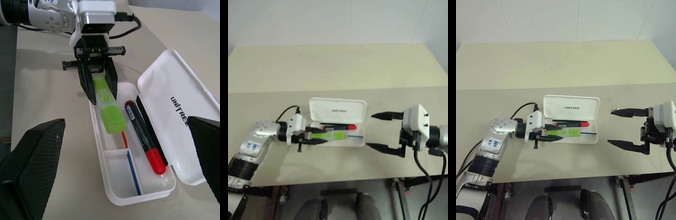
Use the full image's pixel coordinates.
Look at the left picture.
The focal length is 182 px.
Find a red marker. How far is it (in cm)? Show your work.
Pixel: (145, 137)
Endpoints: (126, 102), (163, 174)
Size in pixels = √((163 - 126)² + (174 - 102)²) = 81 px
Real size ≈ 12.8 cm
Depth = focal length · real size / size in pixels = 182 · 12.8 / 81 = 28.8 cm
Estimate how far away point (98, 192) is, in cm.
22.1
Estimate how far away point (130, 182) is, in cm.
23.5
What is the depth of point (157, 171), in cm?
23.9
